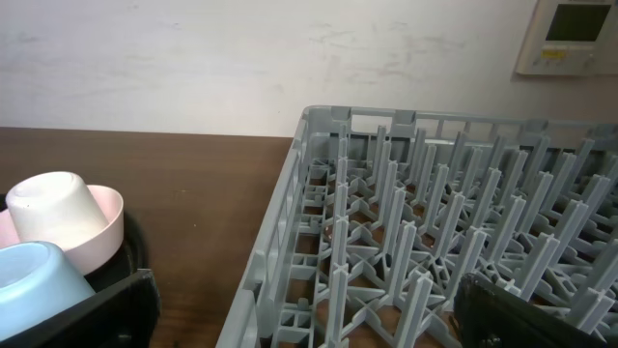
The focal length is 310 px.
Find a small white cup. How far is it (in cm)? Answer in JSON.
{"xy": [56, 214], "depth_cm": 27.7}
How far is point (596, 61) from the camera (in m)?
0.524
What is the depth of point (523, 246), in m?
0.355
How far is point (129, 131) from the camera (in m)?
0.634
